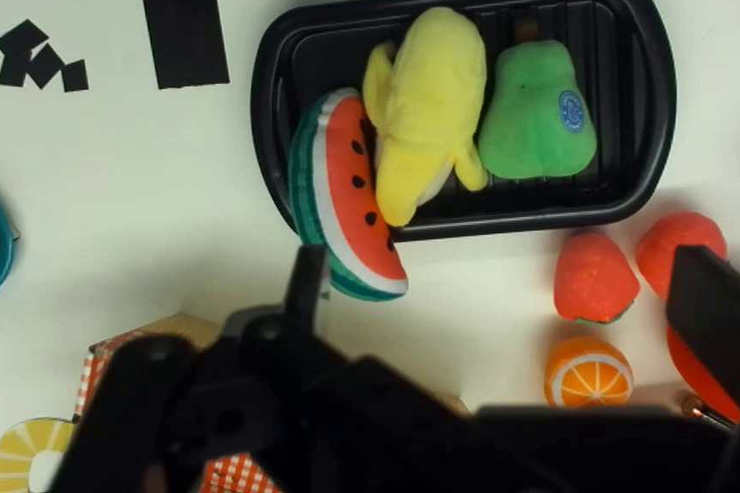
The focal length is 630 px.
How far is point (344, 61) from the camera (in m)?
0.414
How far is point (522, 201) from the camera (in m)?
0.405
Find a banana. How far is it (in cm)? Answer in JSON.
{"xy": [436, 97], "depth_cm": 35.4}
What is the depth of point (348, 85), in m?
0.416
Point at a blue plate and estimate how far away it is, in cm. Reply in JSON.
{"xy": [3, 242], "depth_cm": 45.8}
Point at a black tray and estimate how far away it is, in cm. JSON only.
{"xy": [616, 74], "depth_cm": 39.6}
